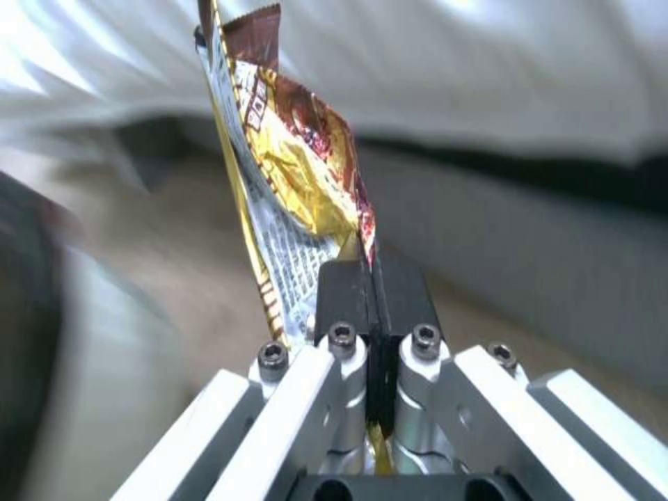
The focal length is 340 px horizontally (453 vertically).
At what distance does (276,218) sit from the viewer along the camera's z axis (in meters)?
0.143

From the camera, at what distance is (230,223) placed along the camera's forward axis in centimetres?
55.8

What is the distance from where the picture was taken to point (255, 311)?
19.17 inches
